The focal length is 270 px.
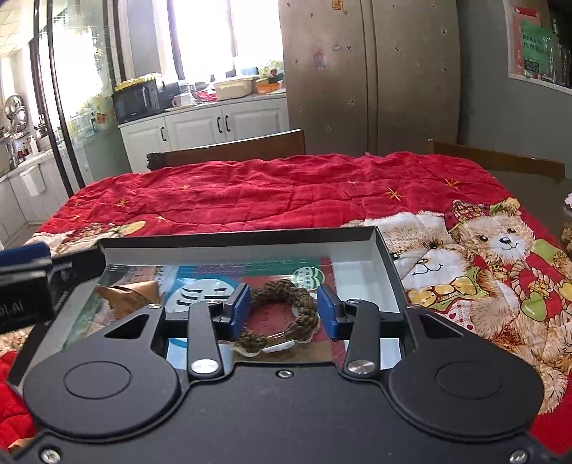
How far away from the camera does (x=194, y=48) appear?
1.784 meters

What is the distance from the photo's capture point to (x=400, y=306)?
17.2 centimetres

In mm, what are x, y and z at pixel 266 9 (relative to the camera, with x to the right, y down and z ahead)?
(-136, -1654, 1548)

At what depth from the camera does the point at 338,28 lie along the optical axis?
3.193ft

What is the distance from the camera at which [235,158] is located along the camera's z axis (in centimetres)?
69.4

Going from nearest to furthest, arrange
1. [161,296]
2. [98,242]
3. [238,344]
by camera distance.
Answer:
[238,344] < [161,296] < [98,242]

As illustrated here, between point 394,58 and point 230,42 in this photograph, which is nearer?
point 394,58

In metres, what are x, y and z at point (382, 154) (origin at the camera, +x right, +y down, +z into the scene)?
(0.504, -0.363, 1.274)

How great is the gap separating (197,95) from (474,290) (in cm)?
199.5

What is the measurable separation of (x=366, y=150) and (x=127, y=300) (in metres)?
1.300

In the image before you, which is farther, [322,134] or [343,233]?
[322,134]

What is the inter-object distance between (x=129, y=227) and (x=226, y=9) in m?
2.122

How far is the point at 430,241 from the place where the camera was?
0.883ft

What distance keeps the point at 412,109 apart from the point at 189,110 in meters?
1.391

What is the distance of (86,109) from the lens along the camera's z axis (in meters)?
1.487

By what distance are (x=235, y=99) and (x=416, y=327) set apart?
1766 mm

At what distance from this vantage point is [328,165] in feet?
1.508

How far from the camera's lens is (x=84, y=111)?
4.847 ft

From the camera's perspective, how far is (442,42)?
0.908 meters

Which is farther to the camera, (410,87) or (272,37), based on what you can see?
(272,37)

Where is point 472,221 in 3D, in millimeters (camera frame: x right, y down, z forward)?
(246, -5, 286)

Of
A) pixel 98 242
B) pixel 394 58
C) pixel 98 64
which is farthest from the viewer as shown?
pixel 98 64
